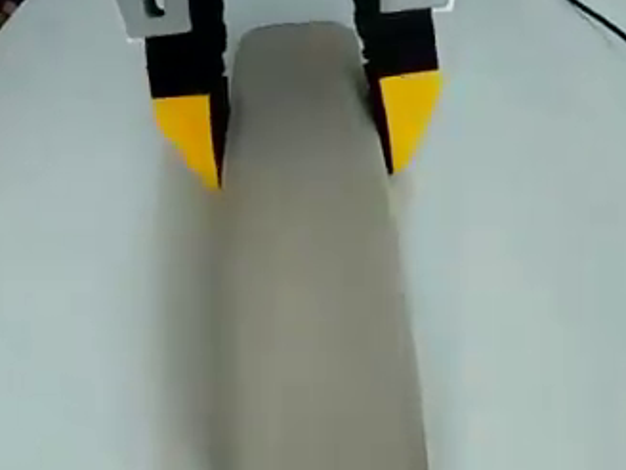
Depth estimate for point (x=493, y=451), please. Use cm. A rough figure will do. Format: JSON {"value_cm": 11}
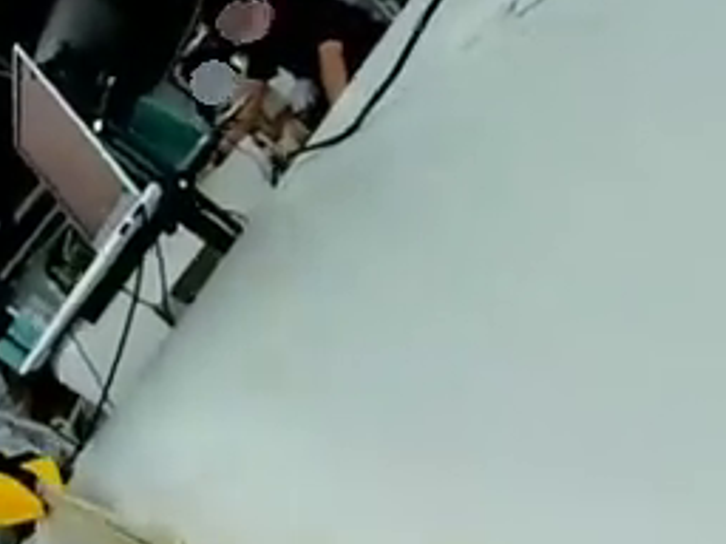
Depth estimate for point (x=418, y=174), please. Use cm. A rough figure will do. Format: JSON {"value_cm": 35}
